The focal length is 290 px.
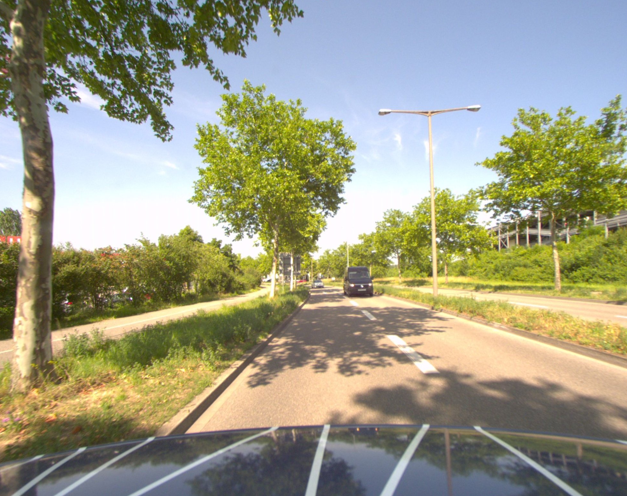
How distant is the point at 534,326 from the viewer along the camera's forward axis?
23.5 ft

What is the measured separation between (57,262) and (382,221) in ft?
146

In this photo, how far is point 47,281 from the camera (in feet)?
37.1

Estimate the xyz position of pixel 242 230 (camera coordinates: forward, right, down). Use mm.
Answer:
(18867, -4431, -1034)

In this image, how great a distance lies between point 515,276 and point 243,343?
147ft

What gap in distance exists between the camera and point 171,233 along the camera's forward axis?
73.0 feet

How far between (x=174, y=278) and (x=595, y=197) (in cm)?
2678

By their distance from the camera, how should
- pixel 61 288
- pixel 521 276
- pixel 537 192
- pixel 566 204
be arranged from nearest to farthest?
pixel 61 288
pixel 537 192
pixel 566 204
pixel 521 276

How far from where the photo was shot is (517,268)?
40.2m

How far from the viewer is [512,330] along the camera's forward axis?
700 cm

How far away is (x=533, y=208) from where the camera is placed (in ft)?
66.8

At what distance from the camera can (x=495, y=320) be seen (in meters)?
8.16

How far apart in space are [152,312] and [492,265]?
182ft

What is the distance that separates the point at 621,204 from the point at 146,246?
95.7 ft

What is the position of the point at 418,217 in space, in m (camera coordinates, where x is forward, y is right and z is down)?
(33.00, 11.99, -3.34)

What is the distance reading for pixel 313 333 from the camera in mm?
8650

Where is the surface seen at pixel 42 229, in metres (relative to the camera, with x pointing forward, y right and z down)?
(3.66, -3.18, -0.20)

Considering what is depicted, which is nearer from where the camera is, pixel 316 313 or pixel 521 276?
pixel 316 313

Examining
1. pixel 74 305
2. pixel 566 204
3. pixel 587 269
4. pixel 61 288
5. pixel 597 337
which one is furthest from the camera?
pixel 587 269

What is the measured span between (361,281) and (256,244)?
1429 cm

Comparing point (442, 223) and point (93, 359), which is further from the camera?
point (442, 223)

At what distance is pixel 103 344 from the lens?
22.9ft

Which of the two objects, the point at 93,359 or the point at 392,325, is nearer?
the point at 93,359
